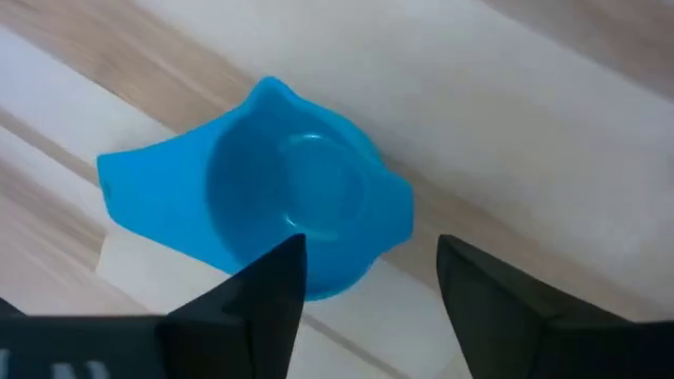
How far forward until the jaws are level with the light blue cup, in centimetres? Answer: 0.9
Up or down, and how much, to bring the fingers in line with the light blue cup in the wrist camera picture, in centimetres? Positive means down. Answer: -2.3
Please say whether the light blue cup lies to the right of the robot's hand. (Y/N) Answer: N
